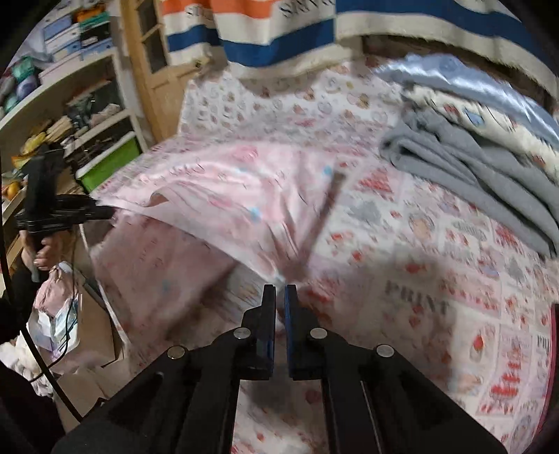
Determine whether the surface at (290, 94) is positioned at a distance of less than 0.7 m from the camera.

Yes

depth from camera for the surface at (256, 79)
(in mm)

Roughly 457 mm.

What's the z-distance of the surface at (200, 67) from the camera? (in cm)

Approximately 69.1 cm.

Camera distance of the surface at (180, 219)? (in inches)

About 6.4 in from the camera.

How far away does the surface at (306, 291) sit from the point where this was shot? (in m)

It's roughly 0.141 m from the lens.

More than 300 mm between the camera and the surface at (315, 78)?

Yes

